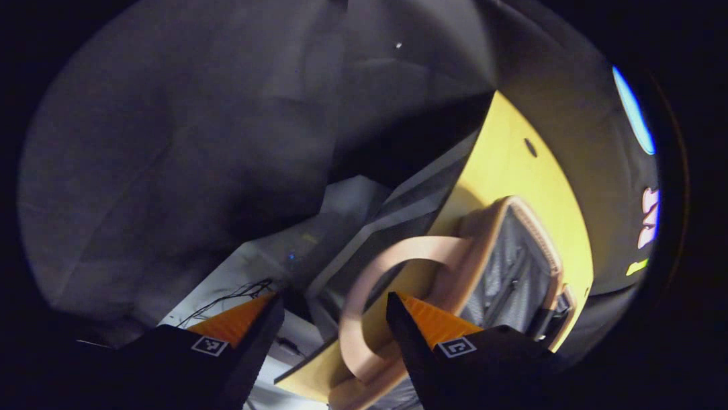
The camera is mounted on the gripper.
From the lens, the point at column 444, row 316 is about 10.6 centimetres away.
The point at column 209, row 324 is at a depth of 7.5 centimetres.
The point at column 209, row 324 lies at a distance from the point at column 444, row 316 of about 13.3 centimetres.
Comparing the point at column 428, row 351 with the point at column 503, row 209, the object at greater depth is the point at column 503, row 209.
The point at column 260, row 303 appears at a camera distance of 11.6 centimetres.
